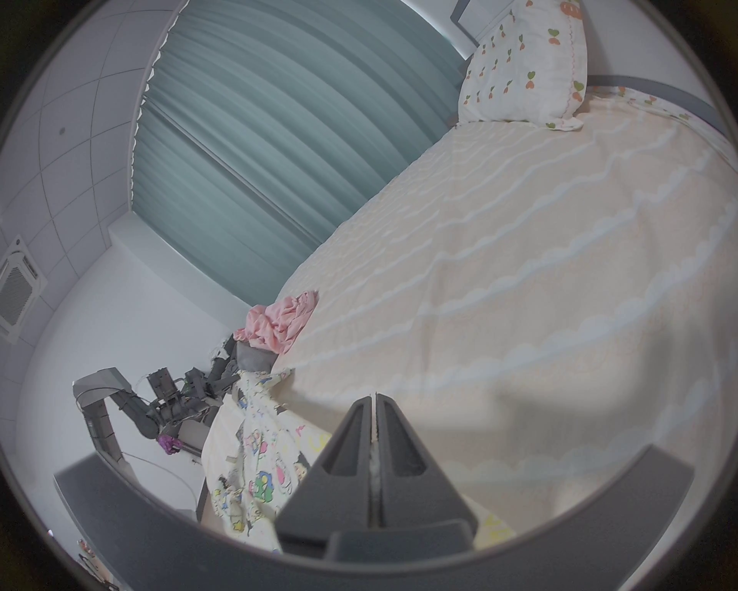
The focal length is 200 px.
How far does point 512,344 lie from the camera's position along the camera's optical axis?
0.423 ft

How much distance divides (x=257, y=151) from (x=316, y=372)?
1656 millimetres

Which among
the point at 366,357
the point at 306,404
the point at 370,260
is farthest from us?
the point at 370,260

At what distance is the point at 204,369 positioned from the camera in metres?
1.969

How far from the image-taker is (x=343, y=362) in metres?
0.290

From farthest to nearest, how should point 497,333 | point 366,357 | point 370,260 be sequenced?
point 370,260, point 366,357, point 497,333

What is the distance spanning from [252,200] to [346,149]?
910mm

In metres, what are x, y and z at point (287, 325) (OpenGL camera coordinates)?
(-0.240, -0.086, -0.562)

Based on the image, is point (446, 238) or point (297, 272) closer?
point (446, 238)

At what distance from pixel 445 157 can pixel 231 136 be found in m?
1.613

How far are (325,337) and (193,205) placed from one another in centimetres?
225.3

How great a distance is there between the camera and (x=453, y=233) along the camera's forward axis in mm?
272

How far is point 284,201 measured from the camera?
1462 mm

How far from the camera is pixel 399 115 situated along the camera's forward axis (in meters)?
0.952

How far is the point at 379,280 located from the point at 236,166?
173.4 cm

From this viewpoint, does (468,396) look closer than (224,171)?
Yes

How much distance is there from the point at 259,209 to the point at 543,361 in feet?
6.343

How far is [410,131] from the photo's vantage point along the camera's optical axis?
1.011 meters

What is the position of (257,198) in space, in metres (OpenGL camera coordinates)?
(-0.935, 0.819, -1.434)

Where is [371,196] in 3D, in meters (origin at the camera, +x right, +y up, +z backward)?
(0.021, 0.730, -1.362)

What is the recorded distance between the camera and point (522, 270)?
6.11 inches

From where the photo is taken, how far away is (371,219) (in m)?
0.717

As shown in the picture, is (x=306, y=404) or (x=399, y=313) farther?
(x=306, y=404)
